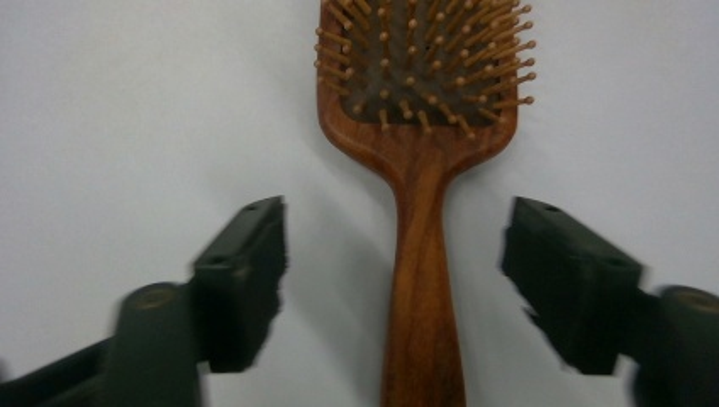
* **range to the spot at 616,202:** 15.9cm
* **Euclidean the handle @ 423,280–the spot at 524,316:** 5.2cm
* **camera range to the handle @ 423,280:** 13.0cm
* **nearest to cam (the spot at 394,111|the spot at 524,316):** The spot at 394,111
